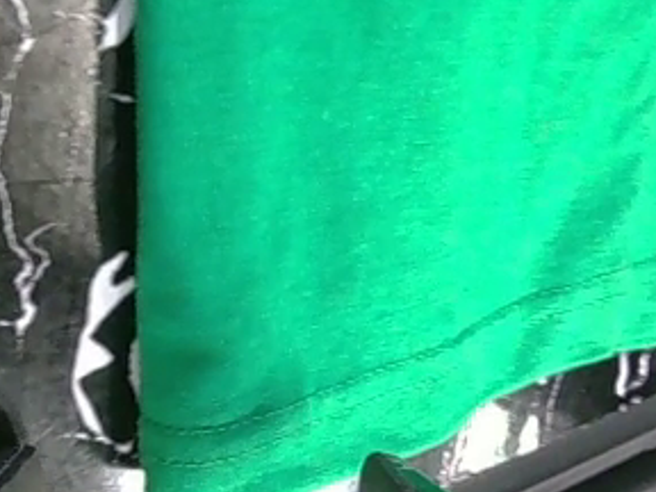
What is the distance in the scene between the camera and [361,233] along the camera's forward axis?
0.528 ft

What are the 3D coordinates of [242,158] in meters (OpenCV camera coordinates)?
(-0.014, -0.013, 0.140)

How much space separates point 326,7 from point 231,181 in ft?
0.10

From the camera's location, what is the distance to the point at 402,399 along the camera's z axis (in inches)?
7.09

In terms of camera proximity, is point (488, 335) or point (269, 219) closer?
point (269, 219)

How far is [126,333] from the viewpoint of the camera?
5.83 inches

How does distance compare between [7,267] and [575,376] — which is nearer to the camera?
[7,267]

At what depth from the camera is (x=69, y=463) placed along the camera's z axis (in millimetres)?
150

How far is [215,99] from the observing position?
0.14 meters

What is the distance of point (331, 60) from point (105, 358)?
0.06 m

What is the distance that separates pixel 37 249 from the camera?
0.429 feet

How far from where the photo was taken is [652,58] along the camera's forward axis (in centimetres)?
20.4

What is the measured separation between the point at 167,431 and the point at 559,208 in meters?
0.10

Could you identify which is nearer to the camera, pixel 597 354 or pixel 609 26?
pixel 609 26

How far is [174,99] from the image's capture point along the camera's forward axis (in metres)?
0.13

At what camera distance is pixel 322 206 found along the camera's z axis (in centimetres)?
15.3

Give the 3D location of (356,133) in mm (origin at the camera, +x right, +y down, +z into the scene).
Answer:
(4, -18, 153)

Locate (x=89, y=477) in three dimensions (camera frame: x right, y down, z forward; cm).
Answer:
(-4.3, 4.2, 15.4)

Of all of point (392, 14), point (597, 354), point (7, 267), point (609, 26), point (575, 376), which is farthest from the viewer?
point (575, 376)

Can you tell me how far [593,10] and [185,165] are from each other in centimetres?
9.3

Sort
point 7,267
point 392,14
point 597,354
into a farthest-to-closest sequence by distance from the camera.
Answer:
point 597,354, point 392,14, point 7,267

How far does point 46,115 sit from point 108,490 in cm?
7.2
